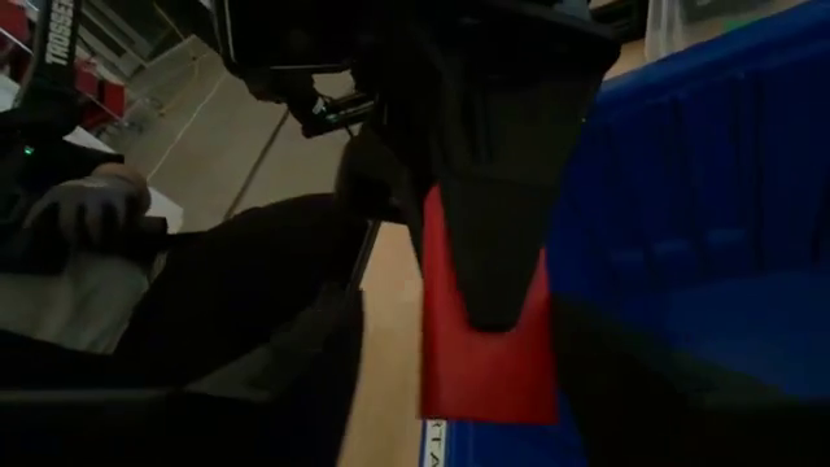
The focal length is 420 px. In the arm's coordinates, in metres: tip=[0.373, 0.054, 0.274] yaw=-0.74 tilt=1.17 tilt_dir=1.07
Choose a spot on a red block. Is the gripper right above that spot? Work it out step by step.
Red block: pixel (486, 363)
Going straight down, the gripper lands at: (460, 306)
Error right in the picture ≈ 0.006 m
Error up in the picture ≈ -0.018 m
Picture right, in the arm's axes = (cos(yaw), sin(yaw)) = (cos(-0.74), sin(-0.74)) = (0.738, -0.674)
Picture up, in the arm's axes = (-sin(yaw), cos(yaw)) = (0.674, 0.738)
Move = error right × picture right + error up × picture up = 0.006 × (0.738, -0.674) + (-0.018) × (0.674, 0.738) = (-0.008, -0.017) m
Target = tip + move = (0.373, 0.054) + (-0.008, -0.017) = (0.365, 0.037) m
Length of the move = √((-0.008)² + (-0.017)²) = 0.019 m
Lined up (within 0.02 m)? 0.019 < 0.02, so yes
